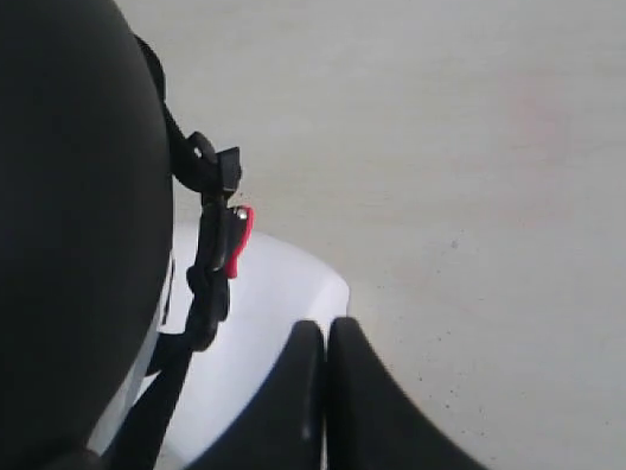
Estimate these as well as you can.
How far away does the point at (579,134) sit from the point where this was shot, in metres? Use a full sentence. The point at (579,134) lies at roughly 0.351 m from the camera.
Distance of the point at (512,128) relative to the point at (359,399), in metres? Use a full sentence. Measured point to point, the point at (359,399) and the point at (512,128) are 0.321 m apart.
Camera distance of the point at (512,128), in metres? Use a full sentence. The camera is separated from the point at (512,128) by 0.369 m.
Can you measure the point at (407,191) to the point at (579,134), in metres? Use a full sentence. The vector from the point at (407,191) to the point at (579,134) has a length of 0.110 m.
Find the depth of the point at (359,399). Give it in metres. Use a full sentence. The camera's distance to the point at (359,399) comes out to 0.086 m.
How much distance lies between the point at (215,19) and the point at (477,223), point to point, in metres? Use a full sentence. The Euclidean distance from the point at (215,19) to the point at (477,223) measures 0.293 m.
